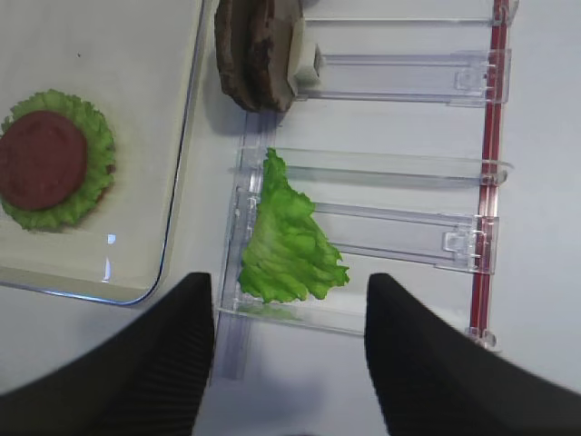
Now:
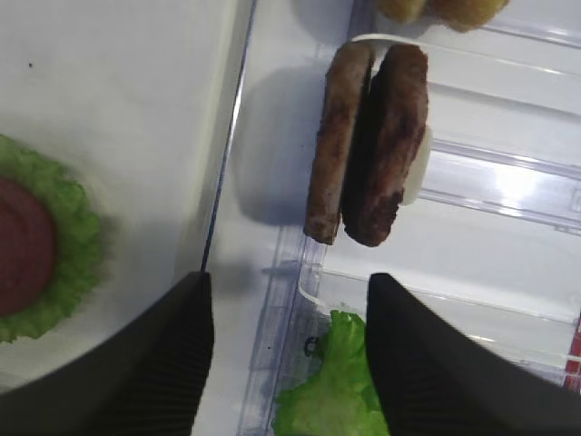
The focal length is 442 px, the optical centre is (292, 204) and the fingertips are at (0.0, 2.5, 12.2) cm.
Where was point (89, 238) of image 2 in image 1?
[106, 147]
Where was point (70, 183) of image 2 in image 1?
[94, 112]
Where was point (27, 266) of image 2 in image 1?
[67, 169]
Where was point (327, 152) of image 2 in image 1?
[220, 21]
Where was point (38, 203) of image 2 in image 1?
[76, 129]
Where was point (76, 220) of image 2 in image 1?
[98, 137]
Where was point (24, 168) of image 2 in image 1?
[69, 108]
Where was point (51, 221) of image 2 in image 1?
[83, 138]
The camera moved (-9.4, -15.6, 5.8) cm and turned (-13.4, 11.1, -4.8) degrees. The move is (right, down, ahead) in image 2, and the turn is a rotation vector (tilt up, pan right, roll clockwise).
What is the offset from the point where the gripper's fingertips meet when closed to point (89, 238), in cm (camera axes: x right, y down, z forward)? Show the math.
In image 1: (106, 147)
Lens distortion: small
Without the rotation = (106, 147) rotated by (13.4, -11.1, 4.8) degrees = (-12, 0)
Disparity in y = 0 − 238 = -238 px
Pixels from centre = 0 − 204 = -204 px
Depth = (focal length × move down − pixels from centre × move ahead) / disparity = (442 × (-15.6) − (-204) × 5.8) / (-238) = (-6895.2 − (-1183.2)) / (-238) = -5712 / (-238) = 24.0 cm
Right of the camera = (x − centre x) × depth / focal length = (89 − 292) × 24.0 / 442 = -11.0 cm
Down from the camera = (y − centre y) × depth / focal length = (238 − 204) × 24.0 / 442 = 1.8 cm
From the fingertips = (right, down, depth) − fingertips = (-11.0, 1.8, 24.0) − (0.0, 2.5, 12.2) = (-11.0, -0.7, 11.8) cm
If I closed now, would that point be between the fingertips? no
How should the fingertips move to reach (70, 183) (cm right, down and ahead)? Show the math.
In image 1: (94, 112)
Lens distortion: small
Without the rotation = (94, 112) rotated by (13.4, -11.1, 4.8) degrees = (-30, -48)
Disparity in y = -48 − 183 = -231 px
Pixels from centre = -48 − 204 = -252 px
Depth = (focal length × move down − pixels from centre × move ahead) / disparity = (442 × (-15.6) − (-252) × 5.8) / (-231) = (-6895.2 − (-1461.6)) / (-231) = -5433.6 / (-231) = 23.5 cm
Right of the camera = (x − centre x) × depth / focal length = (70 − 292) × 23.5 / 442 = -11.8 cm
Down from the camera = (y − centre y) × depth / focal length = (183 − 204) × 23.5 / 442 = -1.1 cm
From the fingertips = (right, down, depth) − fingertips = (-11.8, -1.1, 23.5) − (0.0, 2.5, 12.2) = (-11.8, -3.6, 11.3) cm
If I closed now, would that point be between the fingertips? no
